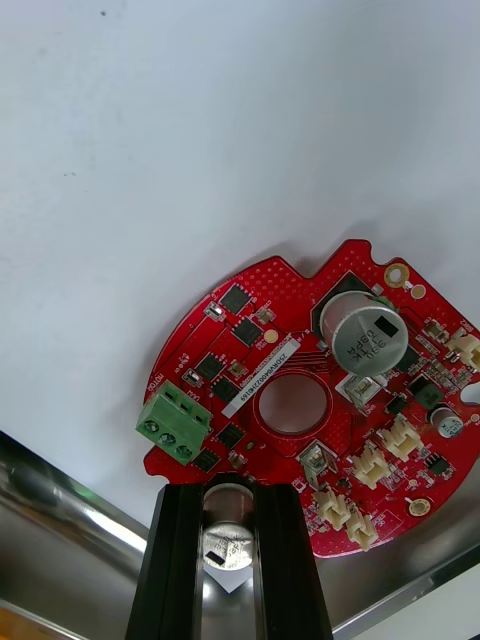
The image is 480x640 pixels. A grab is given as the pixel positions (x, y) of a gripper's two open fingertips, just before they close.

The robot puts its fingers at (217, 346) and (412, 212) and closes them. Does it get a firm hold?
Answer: No

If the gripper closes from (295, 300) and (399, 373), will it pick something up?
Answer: Yes

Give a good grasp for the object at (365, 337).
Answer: [[303, 384], [411, 270]]

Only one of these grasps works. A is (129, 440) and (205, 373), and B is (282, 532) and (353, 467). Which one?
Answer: A

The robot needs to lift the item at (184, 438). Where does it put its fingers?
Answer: [[134, 451], [218, 376]]

